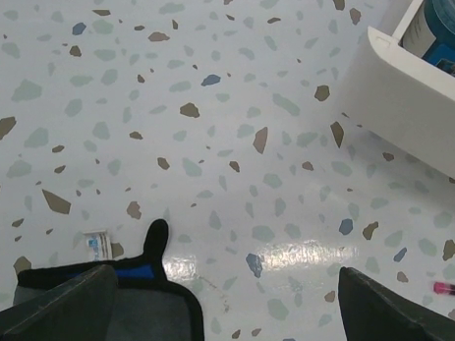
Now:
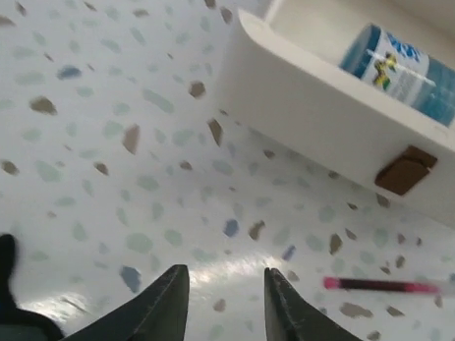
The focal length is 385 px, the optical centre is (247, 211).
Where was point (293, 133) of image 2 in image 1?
[416, 146]
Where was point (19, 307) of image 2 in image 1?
[168, 278]
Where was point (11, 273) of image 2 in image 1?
[164, 251]
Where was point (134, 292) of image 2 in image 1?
[256, 276]
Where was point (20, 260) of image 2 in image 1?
[169, 241]
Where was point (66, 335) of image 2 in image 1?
[202, 306]
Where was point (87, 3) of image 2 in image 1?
[228, 15]
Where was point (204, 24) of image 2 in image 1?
[333, 26]
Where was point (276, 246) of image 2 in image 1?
[388, 247]
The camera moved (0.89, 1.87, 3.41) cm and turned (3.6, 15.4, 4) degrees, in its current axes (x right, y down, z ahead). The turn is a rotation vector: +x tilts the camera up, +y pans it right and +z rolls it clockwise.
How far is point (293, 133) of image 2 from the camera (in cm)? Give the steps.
In image 1: (416, 146)
Lens distortion: small
Corrected for the turn = (416, 146) rotated by (-3.6, -15.4, -4) degrees = (299, 167)
Parallax in y = 167 − 133 = 34 px
Pixels from centre = 167 − 211 = -44 px
Depth = (focal length × move down − pixels from centre × move ahead) ÷ parallax = (385 × 1.87 − (-44) × 3.41) ÷ 34 = (719.95 − (-150.04)) ÷ 34 = 869.99 ÷ 34 = 25.6 cm
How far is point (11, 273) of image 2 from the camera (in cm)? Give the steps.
In image 1: (164, 251)
Lens distortion: small
Corrected for the turn = (164, 251) rotated by (-3.6, -15.4, -4) degrees = (49, 291)
Parallax in x = 49 − 11 = 38 px
Pixels from centre = 49 − 247 = -198 px
Depth = (focal length × move right − pixels from centre × move ahead) ÷ parallax = (385 × 0.89 − (-198) × 3.41) ÷ 38 = (342.65 − (-675.18)) ÷ 38 = 1017.83 ÷ 38 = 26.8 cm
